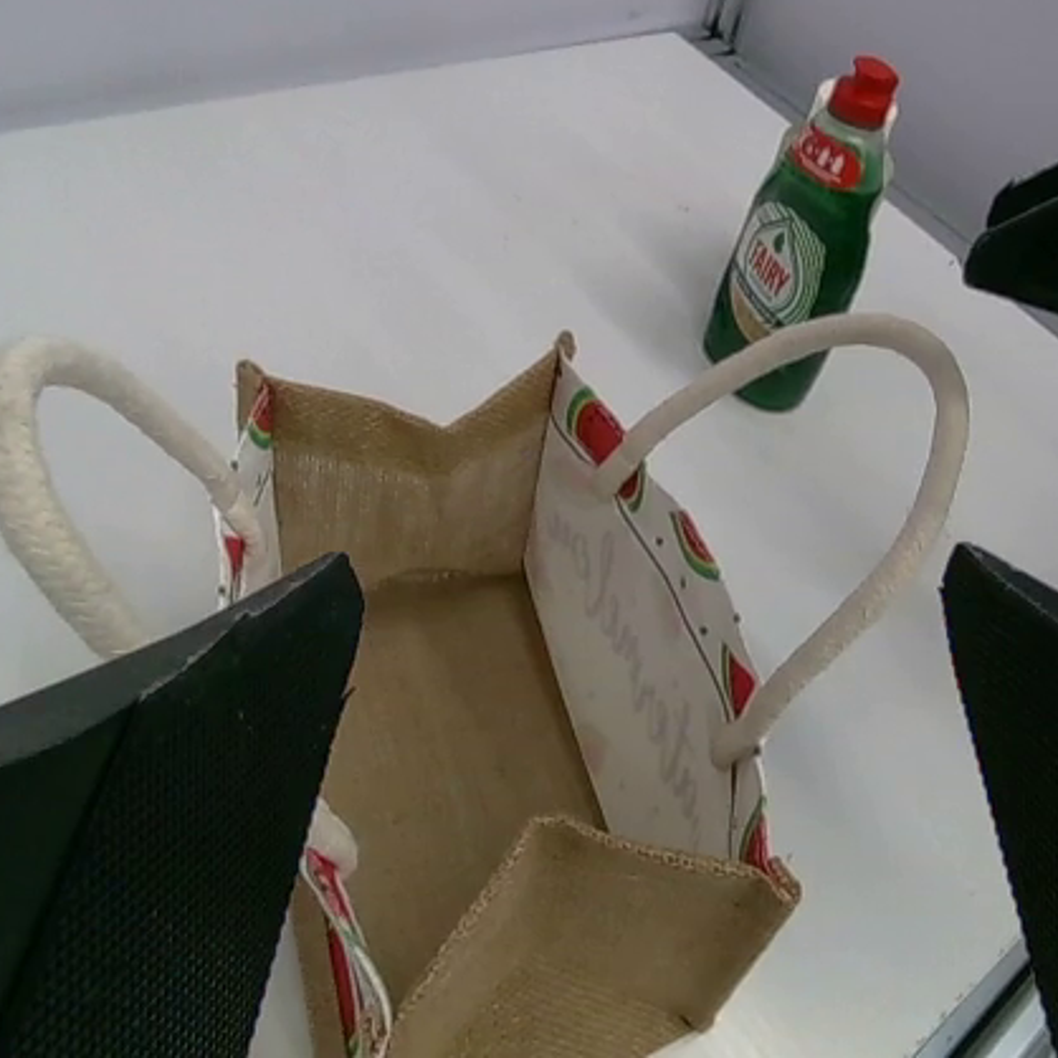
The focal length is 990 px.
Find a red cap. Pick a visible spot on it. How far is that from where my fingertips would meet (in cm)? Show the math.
Where the fingertips would meet: pixel (649, 576), depth ≈ 14.9 cm
Red cap: pixel (864, 94), depth ≈ 48.0 cm
Ahead = object depth − fingertip depth = 48.0 − 14.9 = 33.1 cm
Right of the fingertips ≈ 10.1 cm
Down from the fingertips ≈ -19.5 cm
Straight-line distance = √(ahead² + right² + down²) = √(33.1² + 10.1² + (-19.5)²) = 39.7 cm
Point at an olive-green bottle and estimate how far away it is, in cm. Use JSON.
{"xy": [796, 267], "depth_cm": 53.4}
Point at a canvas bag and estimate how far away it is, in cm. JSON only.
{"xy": [555, 874], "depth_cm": 26.8}
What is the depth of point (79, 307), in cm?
51.5
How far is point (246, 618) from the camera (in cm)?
11.5
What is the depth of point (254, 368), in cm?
31.5
